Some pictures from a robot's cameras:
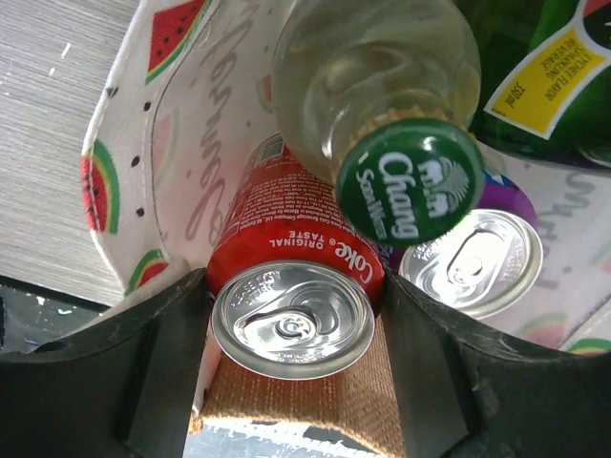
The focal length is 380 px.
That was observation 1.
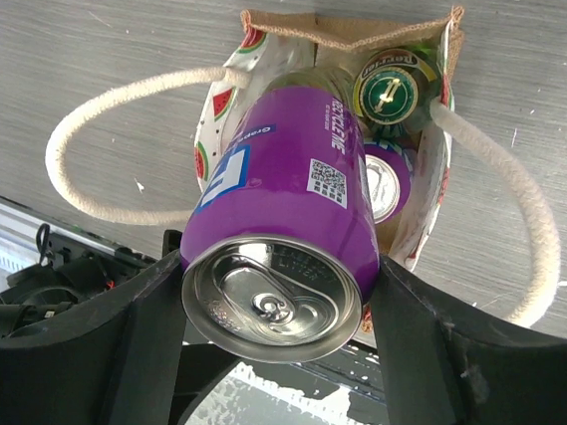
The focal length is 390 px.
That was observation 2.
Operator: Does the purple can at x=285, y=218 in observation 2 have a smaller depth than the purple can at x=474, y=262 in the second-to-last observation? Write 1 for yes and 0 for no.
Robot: 1
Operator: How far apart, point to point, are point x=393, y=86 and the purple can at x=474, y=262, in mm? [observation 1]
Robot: 87
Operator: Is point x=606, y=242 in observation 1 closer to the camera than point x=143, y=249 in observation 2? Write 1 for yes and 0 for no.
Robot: 1
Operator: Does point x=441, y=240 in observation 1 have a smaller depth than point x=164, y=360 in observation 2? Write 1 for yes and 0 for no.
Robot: 0
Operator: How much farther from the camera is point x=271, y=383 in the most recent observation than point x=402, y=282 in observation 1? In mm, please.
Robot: 408
